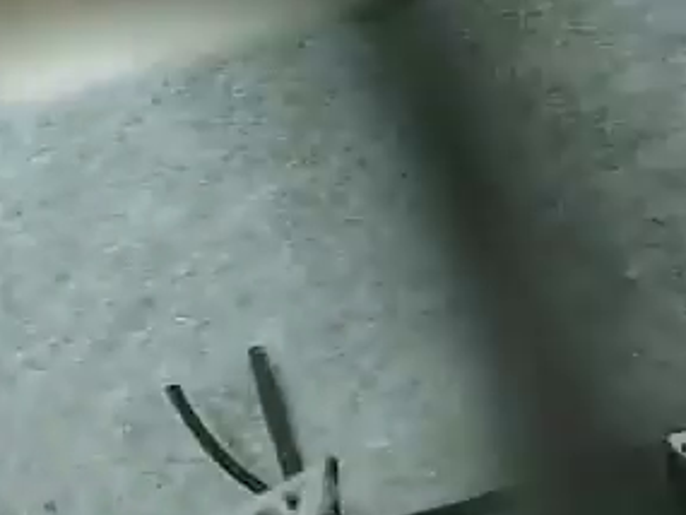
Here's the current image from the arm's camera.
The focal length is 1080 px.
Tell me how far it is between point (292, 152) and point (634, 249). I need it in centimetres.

The distance separating point (292, 152) and point (634, 249) is roughly 12.6 centimeters.

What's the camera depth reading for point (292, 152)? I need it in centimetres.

Point (292, 152) is at a depth of 37.5 centimeters.

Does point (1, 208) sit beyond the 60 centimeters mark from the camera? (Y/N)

N

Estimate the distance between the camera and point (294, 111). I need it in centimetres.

Point (294, 111) appears at a camera distance of 38.9 centimeters.

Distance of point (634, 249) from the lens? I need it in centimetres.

Point (634, 249) has a depth from the camera of 30.9 centimeters.

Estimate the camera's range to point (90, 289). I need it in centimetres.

The distance between the camera and point (90, 289) comes out to 35.9 centimeters.

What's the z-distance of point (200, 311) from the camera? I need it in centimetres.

The depth at point (200, 311) is 34.0 centimeters.

